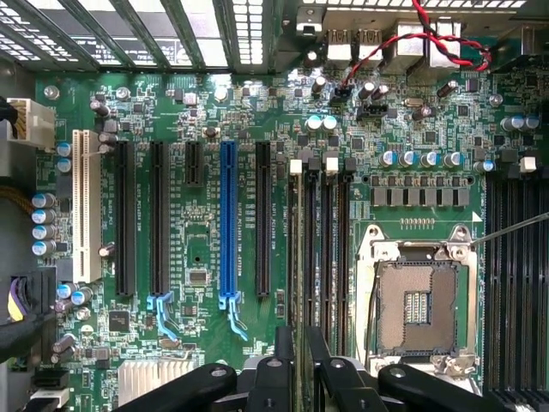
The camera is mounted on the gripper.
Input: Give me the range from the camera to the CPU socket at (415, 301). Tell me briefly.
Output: Somewhere near 20.9 cm.
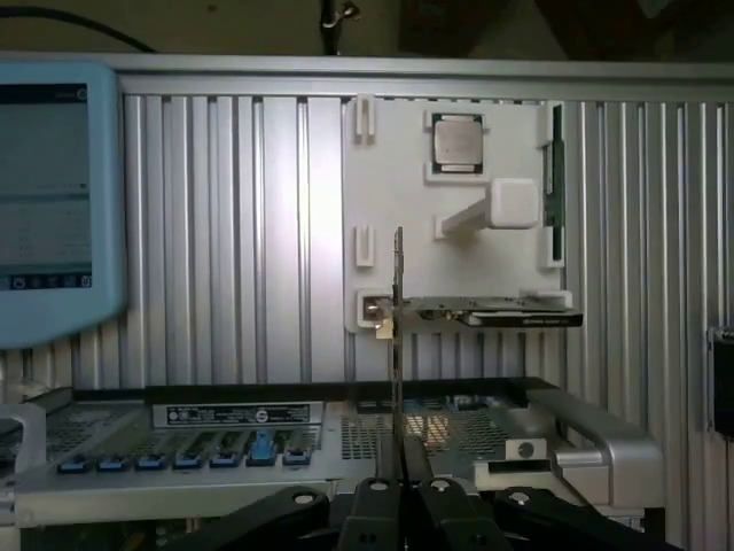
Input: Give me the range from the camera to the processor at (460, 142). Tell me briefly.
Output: Somewhere near 39.4 cm.
